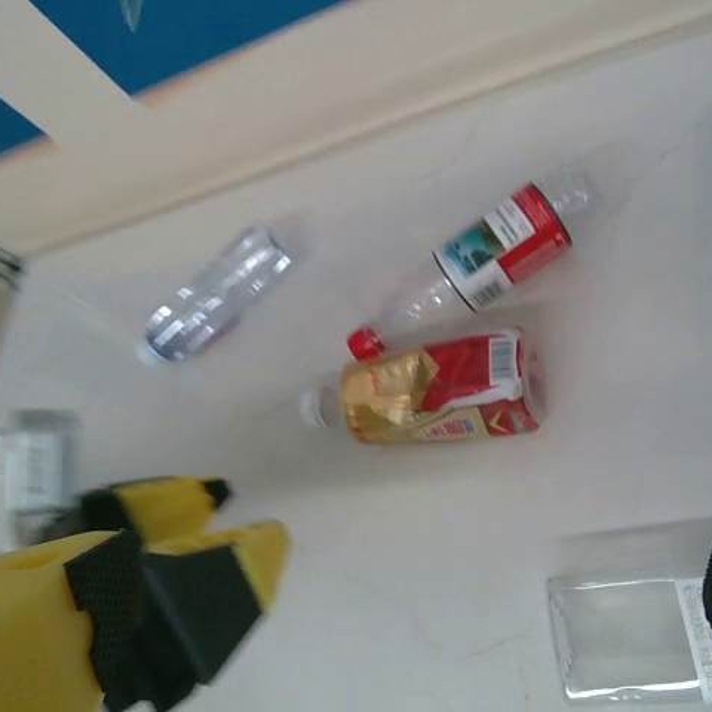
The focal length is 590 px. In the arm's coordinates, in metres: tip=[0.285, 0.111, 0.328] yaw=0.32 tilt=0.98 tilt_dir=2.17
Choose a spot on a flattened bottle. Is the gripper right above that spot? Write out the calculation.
Flattened bottle: at (626, 638)
Where the gripper would land: (620, 623)
Gap right in the image ~ 0.003 m
Gap up in the image ~ -0.008 m
Image right, in the arm's axes = (cos(yaw), sin(yaw)) = (cos(0.32), sin(0.32)) = (0.949, 0.315)
Image up, in the arm's axes = (-sin(yaw), cos(yaw)) = (-0.315, 0.949)
Move = gap right * image right + gap up * image up = 0.003 * (0.949, 0.315) + (-0.008) * (-0.315, 0.949) = (0.005, -0.007) m
New position = tip + move = (0.285, 0.111) + (0.005, -0.007) = (0.290, 0.104) m
Length of the move = sqrt(0.005**2 + (-0.007)**2) = 0.009 m
Lined up (within 0.02 m)? 0.009 < 0.02, so yes
